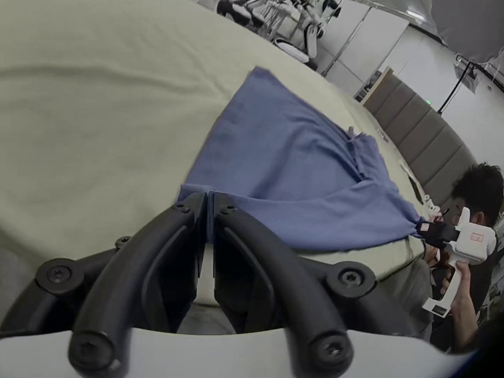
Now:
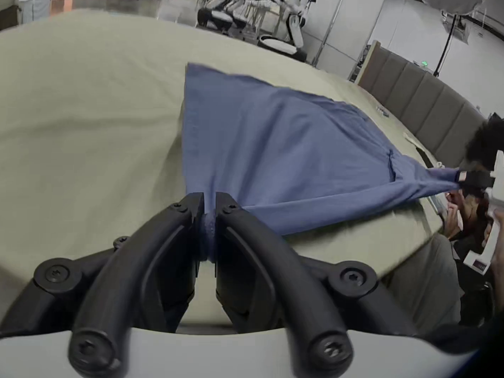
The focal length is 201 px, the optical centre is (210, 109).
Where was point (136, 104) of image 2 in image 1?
[169, 70]
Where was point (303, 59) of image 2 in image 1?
[314, 70]
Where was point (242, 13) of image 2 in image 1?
[261, 12]
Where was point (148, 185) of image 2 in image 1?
[183, 151]
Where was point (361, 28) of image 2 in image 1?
[375, 52]
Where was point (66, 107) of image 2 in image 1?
[96, 57]
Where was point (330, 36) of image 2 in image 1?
[343, 54]
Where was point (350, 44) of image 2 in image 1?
[361, 65]
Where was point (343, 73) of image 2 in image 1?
[350, 92]
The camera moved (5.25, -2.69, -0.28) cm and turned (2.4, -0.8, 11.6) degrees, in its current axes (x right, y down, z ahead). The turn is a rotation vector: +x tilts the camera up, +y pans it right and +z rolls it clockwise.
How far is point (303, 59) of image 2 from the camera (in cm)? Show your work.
In image 1: (314, 70)
Lens distortion: too large to triangulate
Depth ≈ 263.7 cm
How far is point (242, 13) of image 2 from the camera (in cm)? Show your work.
In image 1: (261, 12)
Lens distortion: too large to triangulate
Depth ≈ 508.8 cm
